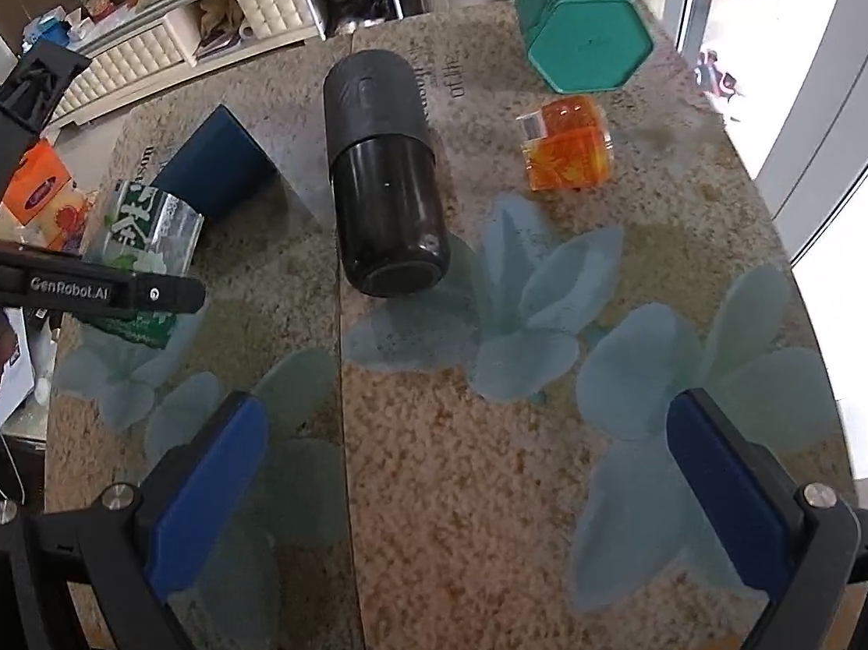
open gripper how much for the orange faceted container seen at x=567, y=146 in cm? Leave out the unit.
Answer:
5.8
